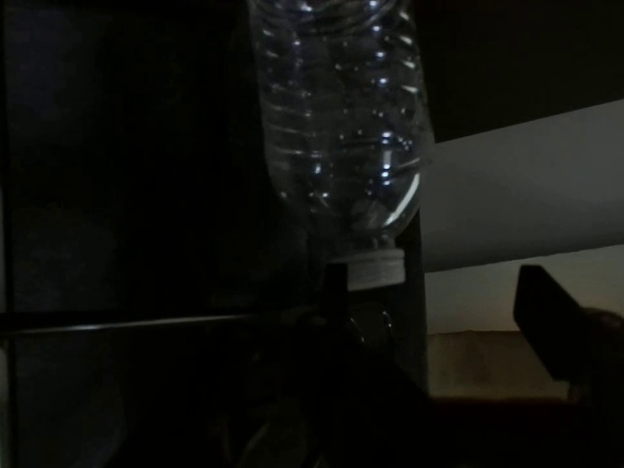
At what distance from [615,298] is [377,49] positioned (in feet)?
2.111

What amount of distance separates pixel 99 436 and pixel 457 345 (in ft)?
1.701

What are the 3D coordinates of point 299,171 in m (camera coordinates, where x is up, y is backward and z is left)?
(0.024, -0.183, 0.005)

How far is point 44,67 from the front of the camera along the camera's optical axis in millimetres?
281

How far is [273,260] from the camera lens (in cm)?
24.8

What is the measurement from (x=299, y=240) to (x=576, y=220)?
0.648 metres

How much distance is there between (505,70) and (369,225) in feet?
1.110

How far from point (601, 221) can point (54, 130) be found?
0.757 meters

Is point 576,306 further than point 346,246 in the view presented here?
No

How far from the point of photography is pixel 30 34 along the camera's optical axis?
0.279 m

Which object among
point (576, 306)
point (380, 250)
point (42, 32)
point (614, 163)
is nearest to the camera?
point (576, 306)

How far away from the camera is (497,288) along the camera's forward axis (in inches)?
28.15

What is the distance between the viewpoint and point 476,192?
2.619 ft

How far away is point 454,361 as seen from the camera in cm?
67.3

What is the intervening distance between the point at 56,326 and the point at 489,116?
1.755ft

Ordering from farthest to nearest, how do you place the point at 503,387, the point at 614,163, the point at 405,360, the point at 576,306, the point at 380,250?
1. the point at 614,163
2. the point at 503,387
3. the point at 405,360
4. the point at 380,250
5. the point at 576,306

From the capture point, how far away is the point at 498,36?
37.4cm

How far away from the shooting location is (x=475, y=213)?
2.616 feet

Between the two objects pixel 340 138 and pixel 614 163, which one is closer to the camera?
pixel 340 138

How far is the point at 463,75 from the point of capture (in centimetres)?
43.7

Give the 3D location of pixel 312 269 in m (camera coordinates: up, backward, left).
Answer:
(-0.020, -0.267, -0.001)

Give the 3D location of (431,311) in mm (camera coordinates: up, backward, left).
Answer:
(-121, -734, -187)

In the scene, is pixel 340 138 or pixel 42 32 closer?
pixel 340 138
